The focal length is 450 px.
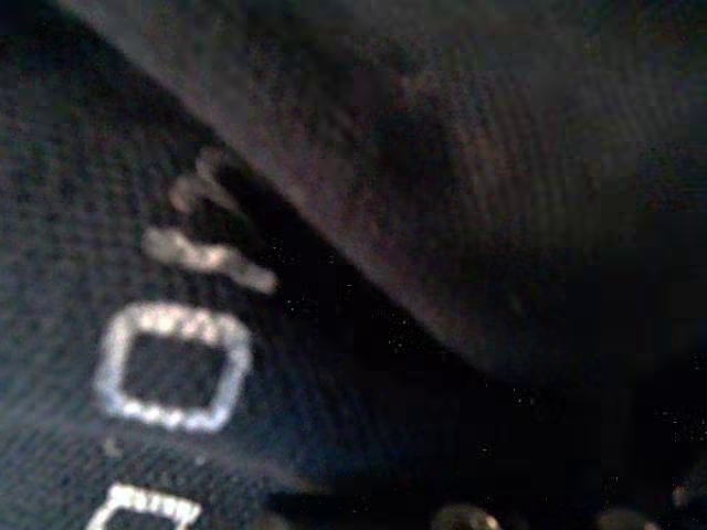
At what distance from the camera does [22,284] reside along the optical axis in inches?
2.47

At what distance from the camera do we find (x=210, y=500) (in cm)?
6.9

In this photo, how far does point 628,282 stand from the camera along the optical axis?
0.08 meters

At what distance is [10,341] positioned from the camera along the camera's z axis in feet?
0.20

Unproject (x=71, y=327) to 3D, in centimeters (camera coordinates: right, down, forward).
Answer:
(-4.1, 1.0, 6.4)

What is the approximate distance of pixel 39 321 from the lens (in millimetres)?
63

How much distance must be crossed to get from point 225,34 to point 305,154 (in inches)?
0.96

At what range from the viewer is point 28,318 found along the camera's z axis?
0.06 m

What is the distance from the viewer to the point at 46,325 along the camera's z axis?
0.208 feet

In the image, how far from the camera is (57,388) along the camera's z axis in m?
0.06

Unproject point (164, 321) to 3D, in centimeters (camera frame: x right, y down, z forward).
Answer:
(-2.7, 0.9, 6.3)

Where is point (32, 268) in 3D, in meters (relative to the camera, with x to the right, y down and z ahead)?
(-0.046, 0.001, 0.063)

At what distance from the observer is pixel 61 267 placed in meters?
0.06
